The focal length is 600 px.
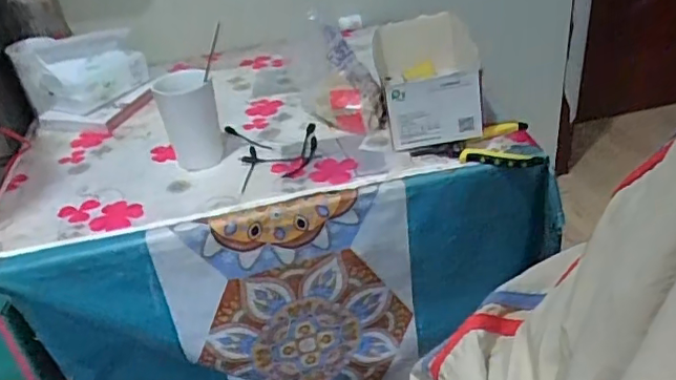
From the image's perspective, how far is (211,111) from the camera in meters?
0.81

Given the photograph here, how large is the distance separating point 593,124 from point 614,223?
157.6cm

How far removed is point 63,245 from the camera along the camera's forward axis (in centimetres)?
69.6

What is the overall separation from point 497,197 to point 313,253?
25.4cm

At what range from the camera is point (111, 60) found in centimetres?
98.9

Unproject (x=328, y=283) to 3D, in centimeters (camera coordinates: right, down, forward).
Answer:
(-1.3, 12.7, 81.0)

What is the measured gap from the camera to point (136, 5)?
3.979 ft

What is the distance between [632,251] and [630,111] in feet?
5.53

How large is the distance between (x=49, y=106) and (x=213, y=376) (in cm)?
49.7

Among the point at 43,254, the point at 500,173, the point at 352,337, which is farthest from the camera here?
the point at 352,337

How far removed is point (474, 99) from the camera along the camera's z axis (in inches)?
31.03

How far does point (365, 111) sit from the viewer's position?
2.820 feet

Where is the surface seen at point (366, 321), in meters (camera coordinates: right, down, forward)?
(0.041, 0.189, 0.858)

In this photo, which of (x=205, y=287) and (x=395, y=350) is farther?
(x=395, y=350)

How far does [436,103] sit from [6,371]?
0.66 meters

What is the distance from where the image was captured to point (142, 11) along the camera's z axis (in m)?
1.23

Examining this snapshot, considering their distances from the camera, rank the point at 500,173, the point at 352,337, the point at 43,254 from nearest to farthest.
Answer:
the point at 43,254, the point at 500,173, the point at 352,337

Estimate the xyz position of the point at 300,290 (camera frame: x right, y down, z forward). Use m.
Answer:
(-0.050, 0.134, 0.802)

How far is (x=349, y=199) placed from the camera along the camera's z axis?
0.75 meters

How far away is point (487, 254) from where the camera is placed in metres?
0.84

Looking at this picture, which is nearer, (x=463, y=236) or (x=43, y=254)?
(x=43, y=254)

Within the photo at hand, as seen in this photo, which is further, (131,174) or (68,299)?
(131,174)

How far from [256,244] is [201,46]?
2.262 ft
